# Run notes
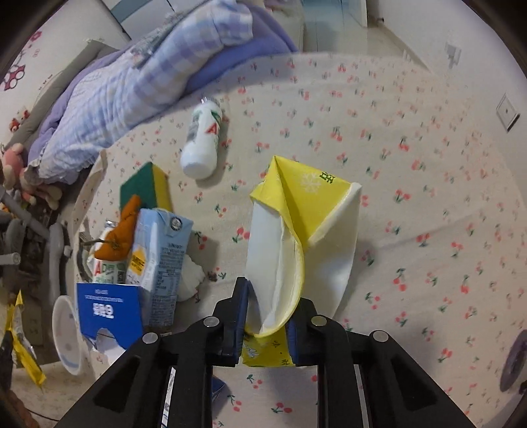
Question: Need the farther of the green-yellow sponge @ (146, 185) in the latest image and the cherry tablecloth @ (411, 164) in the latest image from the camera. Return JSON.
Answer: {"value": "green-yellow sponge"}

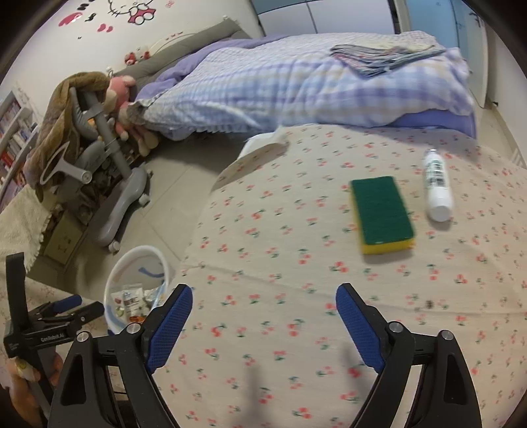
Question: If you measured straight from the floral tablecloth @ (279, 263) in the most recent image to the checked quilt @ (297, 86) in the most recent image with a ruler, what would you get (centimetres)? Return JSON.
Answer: {"value_cm": 39.6}

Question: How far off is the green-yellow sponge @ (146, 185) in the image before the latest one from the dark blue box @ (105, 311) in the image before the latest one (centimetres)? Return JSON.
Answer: {"value_cm": 13.7}

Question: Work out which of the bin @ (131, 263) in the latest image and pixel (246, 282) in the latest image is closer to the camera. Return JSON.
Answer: {"value": "pixel (246, 282) in the latest image"}

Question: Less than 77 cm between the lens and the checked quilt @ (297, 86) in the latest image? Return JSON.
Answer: {"value": true}

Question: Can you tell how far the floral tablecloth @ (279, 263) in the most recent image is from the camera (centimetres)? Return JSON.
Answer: {"value_cm": 22.7}

